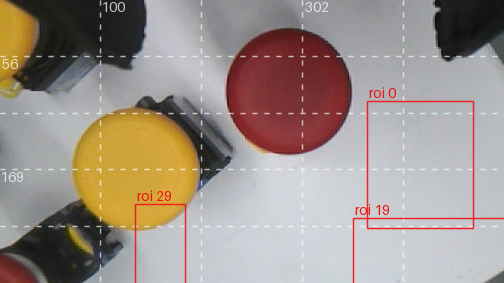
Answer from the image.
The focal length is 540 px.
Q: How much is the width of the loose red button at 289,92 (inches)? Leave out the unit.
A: 1.5
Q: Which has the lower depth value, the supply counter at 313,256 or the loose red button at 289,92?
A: loose red button
